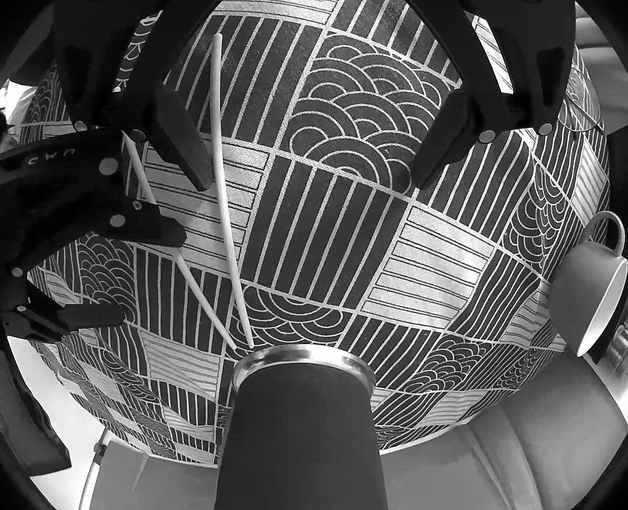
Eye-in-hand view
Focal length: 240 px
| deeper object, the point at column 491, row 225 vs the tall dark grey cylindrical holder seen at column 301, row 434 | The point at column 491, row 225 |
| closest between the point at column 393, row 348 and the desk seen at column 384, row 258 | The desk seen at column 384, row 258 |
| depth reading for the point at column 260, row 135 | 10.5 centimeters |
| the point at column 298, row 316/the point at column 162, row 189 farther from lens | The point at column 298, row 316 |
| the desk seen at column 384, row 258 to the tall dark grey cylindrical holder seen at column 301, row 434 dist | 10.9 centimeters |
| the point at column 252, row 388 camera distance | 14.2 centimeters |
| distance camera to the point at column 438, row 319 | 15.1 centimeters |
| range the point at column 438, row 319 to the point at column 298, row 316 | 9.8 centimeters |
